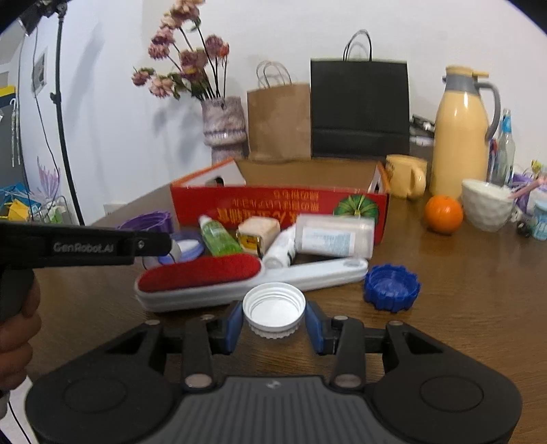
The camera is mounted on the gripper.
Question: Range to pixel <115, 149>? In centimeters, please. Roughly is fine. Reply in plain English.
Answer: The estimated depth of pixel <115, 149> from the camera is 101 centimeters.

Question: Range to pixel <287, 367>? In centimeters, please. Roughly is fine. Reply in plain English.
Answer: The estimated depth of pixel <287, 367> from the camera is 17 centimeters.

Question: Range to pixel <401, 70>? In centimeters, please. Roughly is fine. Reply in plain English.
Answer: The estimated depth of pixel <401, 70> from the camera is 45 centimeters.

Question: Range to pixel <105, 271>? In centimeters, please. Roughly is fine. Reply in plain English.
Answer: The estimated depth of pixel <105, 271> from the camera is 31 centimeters.

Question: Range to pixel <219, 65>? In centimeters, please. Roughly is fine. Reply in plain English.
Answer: The estimated depth of pixel <219, 65> from the camera is 68 centimeters.

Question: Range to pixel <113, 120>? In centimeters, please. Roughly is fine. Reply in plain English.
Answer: The estimated depth of pixel <113, 120> from the camera is 93 centimeters.

